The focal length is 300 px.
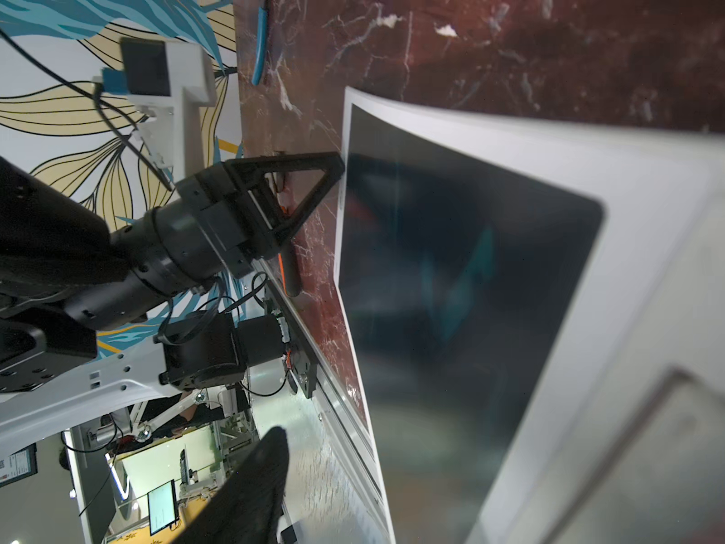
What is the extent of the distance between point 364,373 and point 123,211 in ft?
1.778

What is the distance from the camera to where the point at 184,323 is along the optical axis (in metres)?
0.384

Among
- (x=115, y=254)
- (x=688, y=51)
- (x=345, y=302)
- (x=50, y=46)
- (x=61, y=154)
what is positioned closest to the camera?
(x=688, y=51)

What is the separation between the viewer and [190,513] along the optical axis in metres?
2.680

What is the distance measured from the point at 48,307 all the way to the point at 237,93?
483 millimetres

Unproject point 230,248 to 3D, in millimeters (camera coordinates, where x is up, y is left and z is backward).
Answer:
(14, 83, -201)

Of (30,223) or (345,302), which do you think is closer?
(30,223)

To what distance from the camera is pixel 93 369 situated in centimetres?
35.1

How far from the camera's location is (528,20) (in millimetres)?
114

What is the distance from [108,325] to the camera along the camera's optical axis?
0.224 meters

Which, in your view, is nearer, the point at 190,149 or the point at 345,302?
the point at 190,149

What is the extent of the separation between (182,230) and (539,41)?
0.221 metres

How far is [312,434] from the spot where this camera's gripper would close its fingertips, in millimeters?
405

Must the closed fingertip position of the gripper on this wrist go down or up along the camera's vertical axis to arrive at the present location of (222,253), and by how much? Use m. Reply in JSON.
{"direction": "up", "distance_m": 0.060}

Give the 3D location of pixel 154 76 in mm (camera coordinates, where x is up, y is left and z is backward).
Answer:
(112, 128, -195)

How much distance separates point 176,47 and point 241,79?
333mm

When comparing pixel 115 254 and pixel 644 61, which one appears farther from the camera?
pixel 115 254

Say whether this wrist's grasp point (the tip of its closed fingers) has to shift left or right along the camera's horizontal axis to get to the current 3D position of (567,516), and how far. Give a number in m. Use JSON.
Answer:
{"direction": "right", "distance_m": 0.080}

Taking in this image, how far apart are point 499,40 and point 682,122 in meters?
0.076

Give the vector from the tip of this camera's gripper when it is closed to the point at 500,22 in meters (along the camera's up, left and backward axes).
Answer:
(0.148, -0.052, -0.028)

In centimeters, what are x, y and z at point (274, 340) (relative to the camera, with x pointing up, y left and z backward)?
(-8.8, 12.1, -43.7)

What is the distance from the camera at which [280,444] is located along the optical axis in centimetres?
9.1

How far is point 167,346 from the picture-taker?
1.221ft

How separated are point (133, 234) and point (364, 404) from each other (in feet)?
0.736

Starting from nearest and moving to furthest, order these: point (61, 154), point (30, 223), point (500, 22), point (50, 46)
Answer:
point (500, 22)
point (30, 223)
point (50, 46)
point (61, 154)

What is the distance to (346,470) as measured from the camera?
1.178 ft

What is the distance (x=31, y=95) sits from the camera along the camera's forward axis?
454mm
